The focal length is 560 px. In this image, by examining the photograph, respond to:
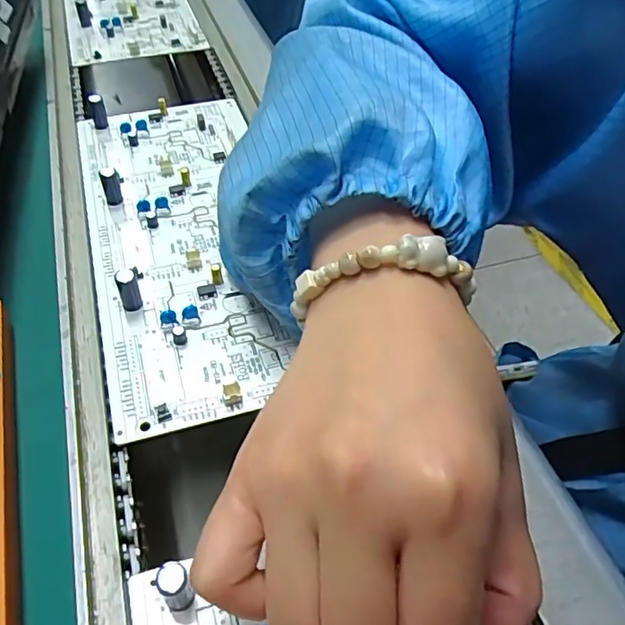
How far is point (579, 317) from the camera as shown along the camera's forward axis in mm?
1305

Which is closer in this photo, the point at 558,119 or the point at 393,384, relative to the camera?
the point at 393,384

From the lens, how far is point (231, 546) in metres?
0.154

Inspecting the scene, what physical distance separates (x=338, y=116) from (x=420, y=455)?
0.431 ft

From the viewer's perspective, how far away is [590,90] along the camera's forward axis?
254 mm

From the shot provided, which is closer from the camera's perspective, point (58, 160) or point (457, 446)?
point (457, 446)

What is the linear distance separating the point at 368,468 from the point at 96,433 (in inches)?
5.17

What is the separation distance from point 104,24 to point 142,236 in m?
0.269

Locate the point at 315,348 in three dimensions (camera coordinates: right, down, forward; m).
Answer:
(0.001, 0.011, 0.181)

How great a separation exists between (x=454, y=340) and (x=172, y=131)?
0.900 feet

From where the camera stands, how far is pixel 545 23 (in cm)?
24.1

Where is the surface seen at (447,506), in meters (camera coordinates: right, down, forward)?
(0.030, 0.044, 0.130)

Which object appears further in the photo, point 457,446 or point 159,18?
point 159,18

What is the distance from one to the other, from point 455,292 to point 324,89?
10.3cm

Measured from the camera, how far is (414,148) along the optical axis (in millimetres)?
213

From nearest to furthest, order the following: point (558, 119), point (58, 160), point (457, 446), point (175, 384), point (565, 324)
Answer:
point (457, 446) → point (175, 384) → point (558, 119) → point (58, 160) → point (565, 324)

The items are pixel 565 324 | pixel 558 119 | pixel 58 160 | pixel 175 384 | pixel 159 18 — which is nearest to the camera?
pixel 175 384

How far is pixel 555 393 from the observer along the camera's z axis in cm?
40.0

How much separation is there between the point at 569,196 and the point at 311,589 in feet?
0.701

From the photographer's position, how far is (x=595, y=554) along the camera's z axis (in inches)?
7.74

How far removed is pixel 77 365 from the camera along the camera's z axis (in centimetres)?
23.7

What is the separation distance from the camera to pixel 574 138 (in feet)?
0.898

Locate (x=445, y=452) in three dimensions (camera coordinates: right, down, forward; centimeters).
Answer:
(3.1, 3.3, 13.7)
